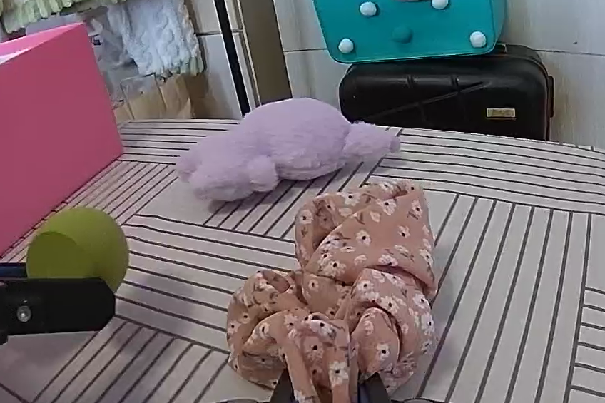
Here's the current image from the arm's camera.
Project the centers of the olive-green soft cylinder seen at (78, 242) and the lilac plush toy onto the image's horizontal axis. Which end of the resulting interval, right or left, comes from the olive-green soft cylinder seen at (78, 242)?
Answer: Left
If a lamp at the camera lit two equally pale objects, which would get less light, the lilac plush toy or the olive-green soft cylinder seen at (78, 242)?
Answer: The lilac plush toy
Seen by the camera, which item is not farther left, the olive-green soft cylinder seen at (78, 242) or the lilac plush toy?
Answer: The lilac plush toy
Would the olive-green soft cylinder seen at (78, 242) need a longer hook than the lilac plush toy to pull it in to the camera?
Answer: No
